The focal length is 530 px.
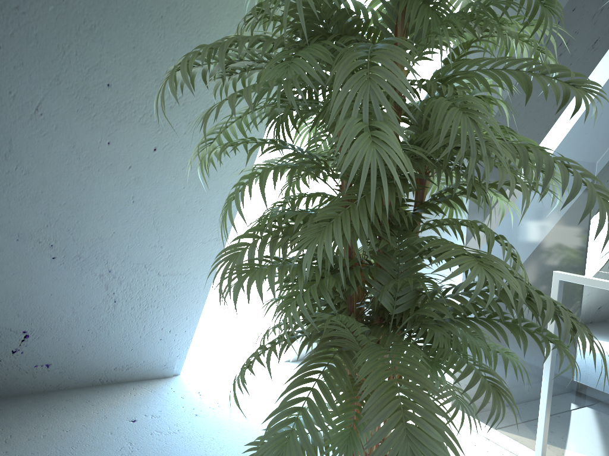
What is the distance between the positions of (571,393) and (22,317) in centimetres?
231

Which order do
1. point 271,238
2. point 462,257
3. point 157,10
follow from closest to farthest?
point 462,257 < point 271,238 < point 157,10

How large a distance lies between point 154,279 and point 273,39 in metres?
1.56

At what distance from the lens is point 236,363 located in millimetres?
3261

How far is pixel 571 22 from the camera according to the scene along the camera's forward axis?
213 cm

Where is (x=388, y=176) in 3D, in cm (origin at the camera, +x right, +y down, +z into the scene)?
(19, -12, 121)

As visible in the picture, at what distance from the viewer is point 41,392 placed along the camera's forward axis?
2680 millimetres

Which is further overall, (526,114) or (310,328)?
(526,114)

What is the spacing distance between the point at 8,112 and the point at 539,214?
204cm

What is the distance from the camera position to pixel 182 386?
2.87 meters

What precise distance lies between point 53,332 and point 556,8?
232cm

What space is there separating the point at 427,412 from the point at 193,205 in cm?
152

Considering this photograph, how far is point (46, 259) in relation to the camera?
210 cm

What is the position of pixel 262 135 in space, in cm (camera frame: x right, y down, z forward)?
(-16, -36, 207)

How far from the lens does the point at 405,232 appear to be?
49.3 inches

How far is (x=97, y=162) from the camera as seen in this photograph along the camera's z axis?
74.3 inches

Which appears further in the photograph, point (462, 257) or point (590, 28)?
point (590, 28)

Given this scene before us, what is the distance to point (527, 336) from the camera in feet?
7.52

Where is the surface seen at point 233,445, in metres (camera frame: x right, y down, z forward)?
(-0.31, 0.94, 2.27)

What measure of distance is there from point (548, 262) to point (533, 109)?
66 cm

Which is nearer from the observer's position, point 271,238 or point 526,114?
point 271,238

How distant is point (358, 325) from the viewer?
1094mm

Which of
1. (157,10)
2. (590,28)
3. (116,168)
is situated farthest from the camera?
(590,28)
